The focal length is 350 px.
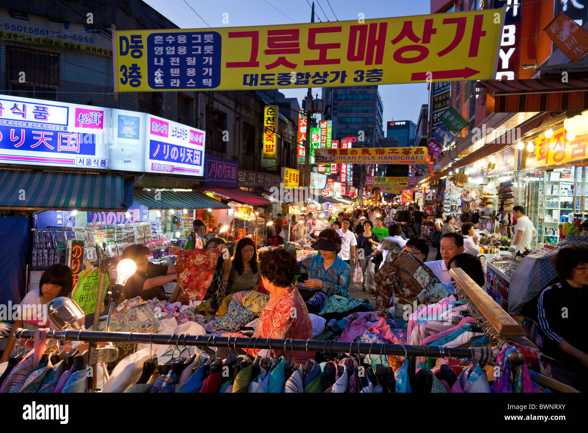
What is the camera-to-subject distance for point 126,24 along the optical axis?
1082 centimetres

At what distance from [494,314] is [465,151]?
1109 cm

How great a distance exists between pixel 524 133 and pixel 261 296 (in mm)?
5600

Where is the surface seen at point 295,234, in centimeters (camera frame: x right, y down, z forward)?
(7, 77, 1488)

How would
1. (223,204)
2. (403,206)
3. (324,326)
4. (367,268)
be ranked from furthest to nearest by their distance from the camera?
(403,206)
(223,204)
(367,268)
(324,326)

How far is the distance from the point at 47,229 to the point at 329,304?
716 centimetres

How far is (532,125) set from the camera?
6070mm

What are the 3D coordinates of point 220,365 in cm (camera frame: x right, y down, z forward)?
(-44, 89, 207)

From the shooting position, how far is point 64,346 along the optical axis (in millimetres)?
2451

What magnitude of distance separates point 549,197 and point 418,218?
11108mm

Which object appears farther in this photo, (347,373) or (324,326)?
(324,326)

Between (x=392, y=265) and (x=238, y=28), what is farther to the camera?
(x=238, y=28)

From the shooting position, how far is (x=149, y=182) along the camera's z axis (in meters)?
12.0

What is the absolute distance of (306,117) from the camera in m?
23.2

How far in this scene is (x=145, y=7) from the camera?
12352 millimetres

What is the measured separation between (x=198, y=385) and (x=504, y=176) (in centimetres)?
1214

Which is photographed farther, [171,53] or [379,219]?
[379,219]

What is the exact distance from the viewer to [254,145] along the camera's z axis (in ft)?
73.4

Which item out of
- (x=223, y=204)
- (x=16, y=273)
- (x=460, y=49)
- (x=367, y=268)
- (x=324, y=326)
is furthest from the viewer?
(x=223, y=204)

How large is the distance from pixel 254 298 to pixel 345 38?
3.82 meters

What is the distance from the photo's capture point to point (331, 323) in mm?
3885

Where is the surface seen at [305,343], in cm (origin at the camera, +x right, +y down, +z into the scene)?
(7, 77, 210)

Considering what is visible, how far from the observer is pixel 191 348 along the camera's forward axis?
3428 mm
